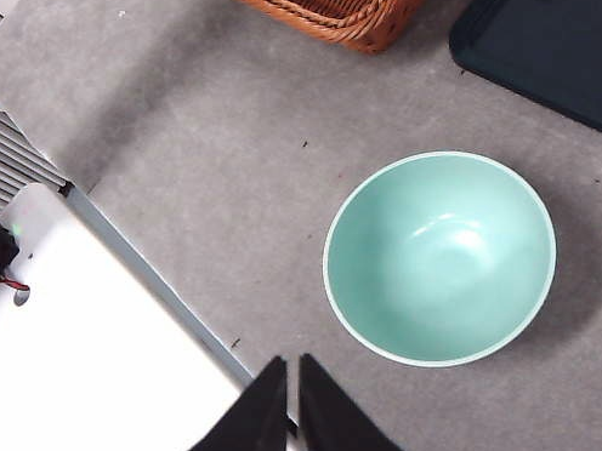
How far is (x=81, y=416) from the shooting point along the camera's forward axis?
0.410m

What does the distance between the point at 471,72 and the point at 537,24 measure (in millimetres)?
49

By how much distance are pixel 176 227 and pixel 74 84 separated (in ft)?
0.776

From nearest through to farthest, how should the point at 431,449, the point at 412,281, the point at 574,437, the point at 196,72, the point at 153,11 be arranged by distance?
1. the point at 574,437
2. the point at 431,449
3. the point at 412,281
4. the point at 196,72
5. the point at 153,11

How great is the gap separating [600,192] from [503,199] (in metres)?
0.068

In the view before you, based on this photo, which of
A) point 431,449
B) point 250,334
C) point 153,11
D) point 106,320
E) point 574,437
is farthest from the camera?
point 153,11

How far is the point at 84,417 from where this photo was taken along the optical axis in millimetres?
409

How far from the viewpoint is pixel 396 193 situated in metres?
0.329

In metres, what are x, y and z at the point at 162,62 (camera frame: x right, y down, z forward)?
(-0.132, -0.155, 0.524)

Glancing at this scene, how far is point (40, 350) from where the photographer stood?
17.81 inches

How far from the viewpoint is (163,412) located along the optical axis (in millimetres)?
383

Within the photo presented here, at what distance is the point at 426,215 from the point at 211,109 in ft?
0.739

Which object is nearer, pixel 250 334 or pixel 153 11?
pixel 250 334

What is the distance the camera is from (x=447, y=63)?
39.3 cm

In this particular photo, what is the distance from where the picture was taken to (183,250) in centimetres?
42.9

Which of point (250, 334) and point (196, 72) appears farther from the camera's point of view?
point (196, 72)

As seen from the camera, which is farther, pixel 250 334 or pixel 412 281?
pixel 250 334

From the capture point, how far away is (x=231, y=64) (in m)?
0.484

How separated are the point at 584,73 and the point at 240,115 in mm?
251

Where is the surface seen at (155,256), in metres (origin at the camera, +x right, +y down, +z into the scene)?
(-0.117, 0.025, 0.437)

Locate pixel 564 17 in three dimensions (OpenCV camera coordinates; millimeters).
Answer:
(171, -135, 365)

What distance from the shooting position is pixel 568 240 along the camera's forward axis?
12.50 inches
